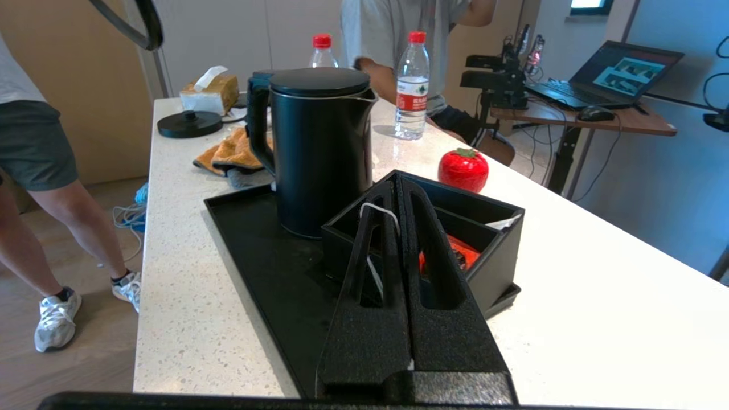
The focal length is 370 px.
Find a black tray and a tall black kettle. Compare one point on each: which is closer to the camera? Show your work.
Black tray: at (277, 258), depth: about 43.8 cm
Tall black kettle: at (322, 98), depth: about 38.3 cm
Depths: 38.3 < 43.8
Answer: tall black kettle
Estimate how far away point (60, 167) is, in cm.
121.2
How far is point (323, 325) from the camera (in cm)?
35.1
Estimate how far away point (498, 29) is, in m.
2.566
